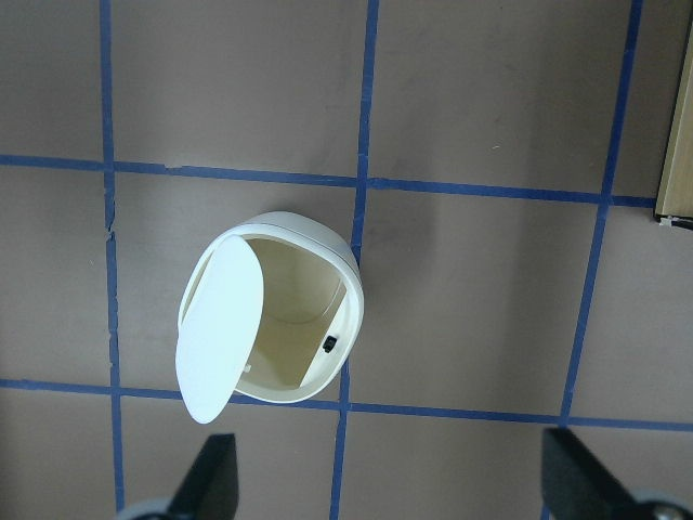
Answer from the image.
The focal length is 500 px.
### For this image, is the camera closer to the surface at (406, 463) or not, when compared with the surface at (482, 34)? True or false?
False.

### what depth is the surface at (21, 404) at
536 mm.

### Camera-to-surface at (160, 302) range?
507 mm.

### What depth does the camera see the surface at (308, 231) at?
395 mm.

### What's the z-distance of the surface at (622, 440) from the camera?
535 mm.

### I'd like to know the distance between the surface at (160, 302) and the surface at (21, 404).
200 mm.

### If you measured straight from the surface at (47, 401) to the surface at (406, 463) with a ruler, what would you get?
392 mm.

### The surface at (47, 401): less than 900 mm from camera? True or false?
True.

